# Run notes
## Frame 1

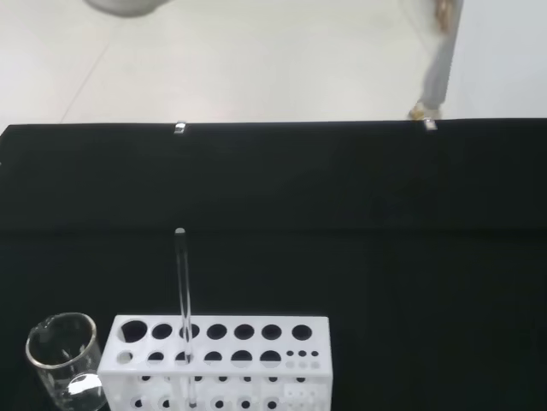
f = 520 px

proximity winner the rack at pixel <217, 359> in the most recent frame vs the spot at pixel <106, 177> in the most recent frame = The rack at pixel <217, 359> in the most recent frame
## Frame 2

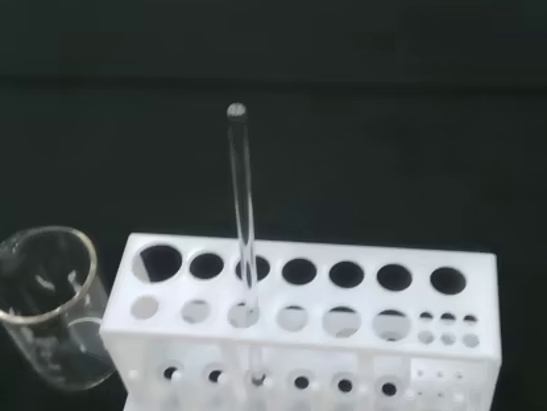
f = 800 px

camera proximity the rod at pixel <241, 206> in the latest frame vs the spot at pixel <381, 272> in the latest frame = The rod at pixel <241, 206> in the latest frame
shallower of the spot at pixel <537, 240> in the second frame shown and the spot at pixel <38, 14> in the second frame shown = The spot at pixel <537, 240> in the second frame shown
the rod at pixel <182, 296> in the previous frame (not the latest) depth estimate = 48 centimeters
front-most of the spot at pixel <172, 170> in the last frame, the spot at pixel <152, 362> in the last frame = The spot at pixel <152, 362> in the last frame
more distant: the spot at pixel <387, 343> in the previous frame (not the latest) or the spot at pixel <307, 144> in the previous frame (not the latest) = The spot at pixel <307, 144> in the previous frame (not the latest)
